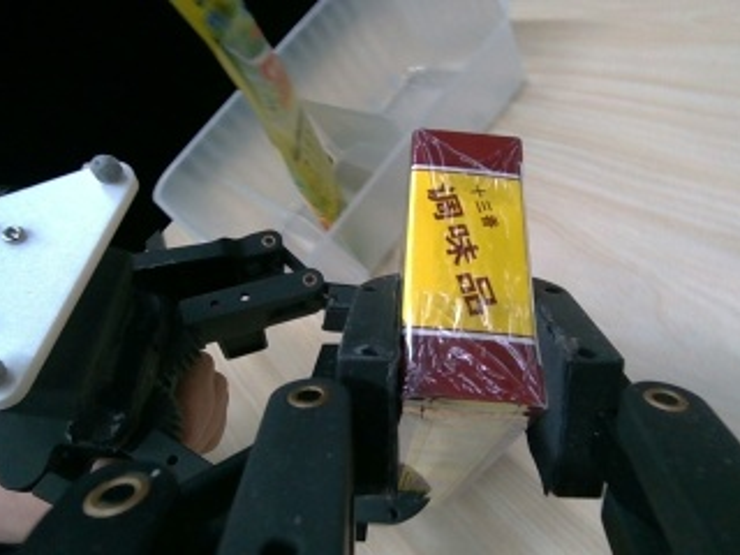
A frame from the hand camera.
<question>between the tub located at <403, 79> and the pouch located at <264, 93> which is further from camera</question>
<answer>the tub</answer>
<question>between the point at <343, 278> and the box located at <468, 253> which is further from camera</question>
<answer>the point at <343, 278></answer>
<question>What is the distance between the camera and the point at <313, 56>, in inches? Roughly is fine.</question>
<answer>15 in</answer>
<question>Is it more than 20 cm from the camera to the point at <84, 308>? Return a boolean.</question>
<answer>false</answer>
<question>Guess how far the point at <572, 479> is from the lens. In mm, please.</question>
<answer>75 mm</answer>
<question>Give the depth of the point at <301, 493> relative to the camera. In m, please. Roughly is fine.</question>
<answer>0.05 m</answer>
